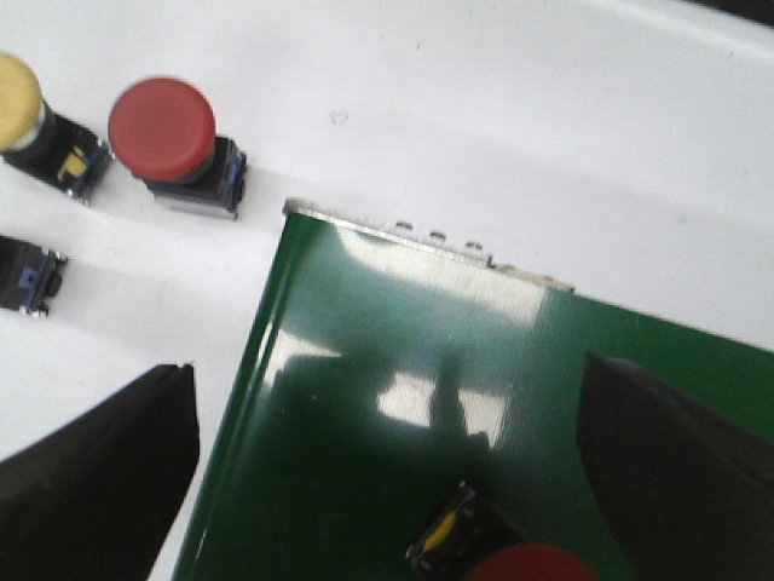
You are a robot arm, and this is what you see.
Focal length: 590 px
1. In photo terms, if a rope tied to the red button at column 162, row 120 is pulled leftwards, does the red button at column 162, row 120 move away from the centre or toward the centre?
Away from the centre.
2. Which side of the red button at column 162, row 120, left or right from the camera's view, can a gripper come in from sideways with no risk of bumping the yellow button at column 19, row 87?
Right.
